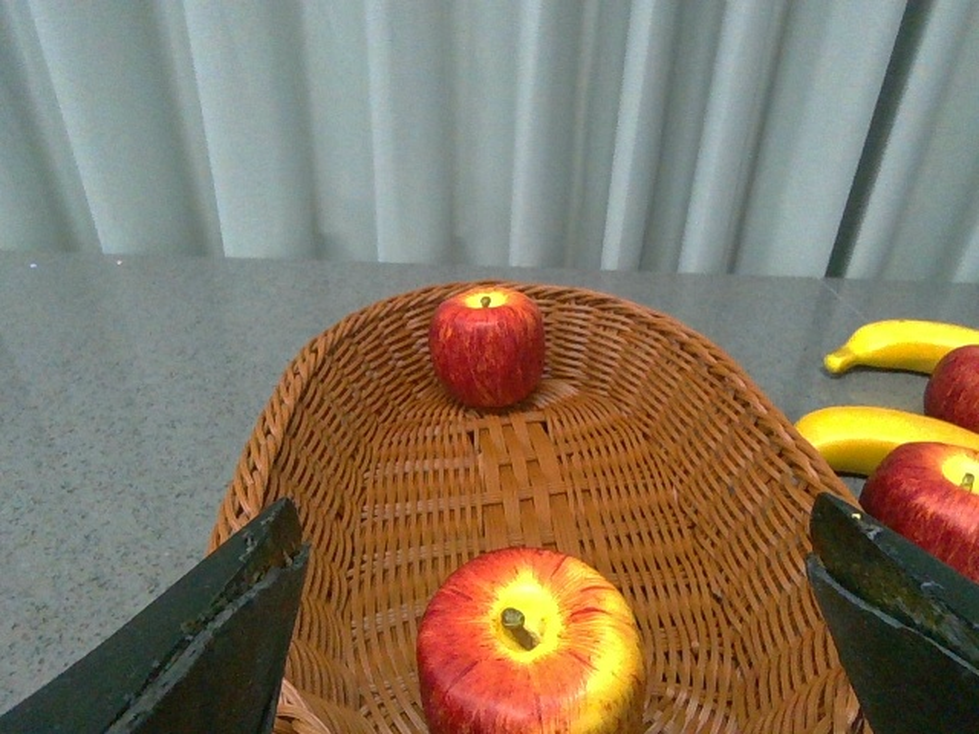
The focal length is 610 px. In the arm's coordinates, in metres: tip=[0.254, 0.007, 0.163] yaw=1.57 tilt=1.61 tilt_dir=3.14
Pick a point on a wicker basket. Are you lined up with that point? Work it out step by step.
Wicker basket: at (647, 465)
Spot straight below the gripper: below the picture
Error right in the picture ≈ 0.085 m
Error up in the picture ≈ 0.195 m
Picture right, in the arm's axes = (cos(yaw), sin(yaw)) = (cos(1.57), sin(1.57)) = (0.001, 1.000)
Picture up, in the arm's axes = (-sin(yaw), cos(yaw)) = (-1.000, 0.001)
Move = error right * picture right + error up * picture up = 0.085 * (0.001, 1.000) + 0.195 * (-1.000, 0.001) = (-0.195, 0.085) m
New position = tip + move = (0.254, 0.007) + (-0.195, 0.085) = (0.059, 0.092) m
Distance to move = sqrt((-0.195)^2 + 0.085^2) = 0.213 m
Lined up (within 0.02 m)? 0.213 >= 0.02, so no
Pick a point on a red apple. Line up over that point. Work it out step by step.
Red apple: at (923, 488)
Spot straight below the gripper: below the picture
Error right in the picture ≈ 0.181 m
Error up in the picture ≈ 0.126 m
Picture right, in the arm's axes = (cos(yaw), sin(yaw)) = (cos(1.57), sin(1.57)) = (0.001, 1.000)
Picture up, in the arm's axes = (-sin(yaw), cos(yaw)) = (-1.000, 0.001)
Move = error right * picture right + error up * picture up = 0.181 * (0.001, 1.000) + 0.126 * (-1.000, 0.001) = (-0.126, 0.181) m
New position = tip + move = (0.254, 0.007) + (-0.126, 0.181) = (0.128, 0.188) m
Distance to move = sqrt((-0.126)^2 + 0.181^2) = 0.221 m
Lined up before moving (within 0.02 m)? 0.221 >= 0.02, so no
